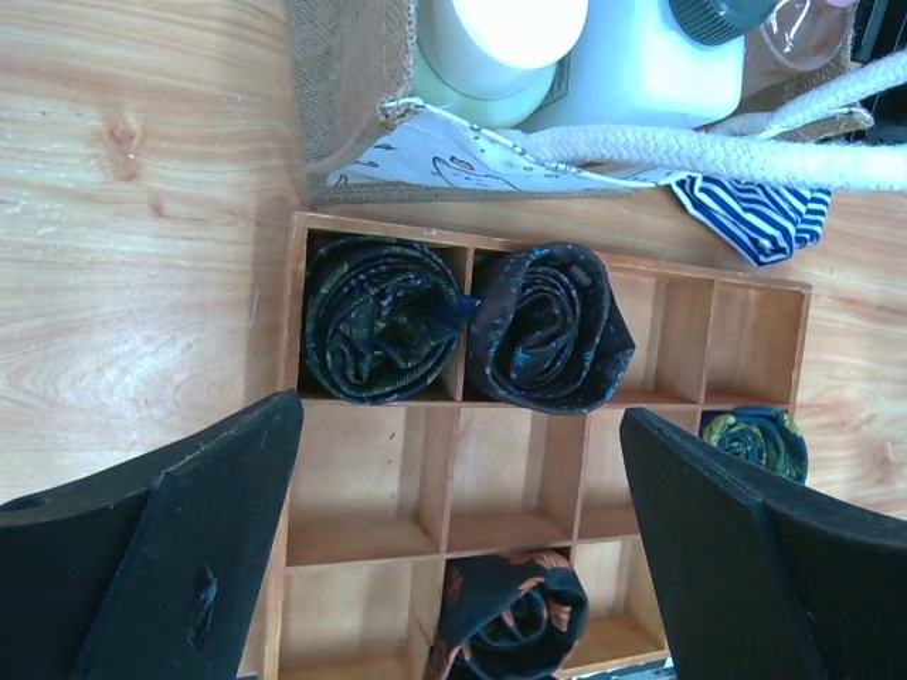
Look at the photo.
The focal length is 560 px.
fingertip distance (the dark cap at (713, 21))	0.144 m
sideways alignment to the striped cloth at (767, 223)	right: 0.212 m
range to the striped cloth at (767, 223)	0.389 m
